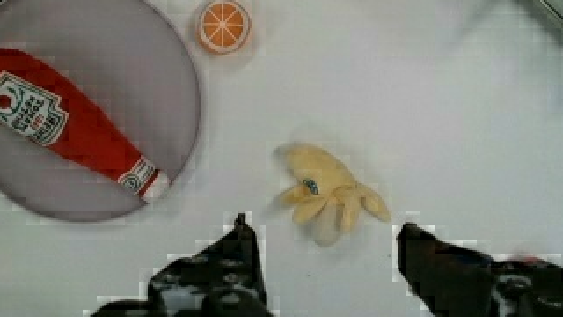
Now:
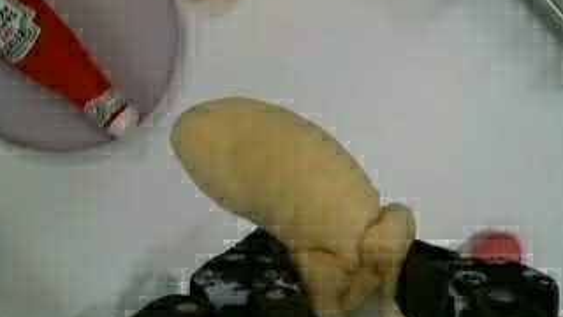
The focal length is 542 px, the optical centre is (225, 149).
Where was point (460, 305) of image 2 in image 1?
on the gripper
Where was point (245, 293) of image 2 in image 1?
on the gripper
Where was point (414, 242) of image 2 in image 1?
on the gripper
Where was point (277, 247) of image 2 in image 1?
on the gripper
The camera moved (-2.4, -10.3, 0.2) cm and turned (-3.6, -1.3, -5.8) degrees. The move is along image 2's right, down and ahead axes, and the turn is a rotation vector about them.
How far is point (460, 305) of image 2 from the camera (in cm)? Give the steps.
Match in image 1: it moves with the camera, so can't triangulate
Depth ~ 11.9 cm
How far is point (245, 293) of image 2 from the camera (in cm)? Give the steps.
Match in image 1: it moves with the camera, so can't triangulate
Depth ~ 11.7 cm
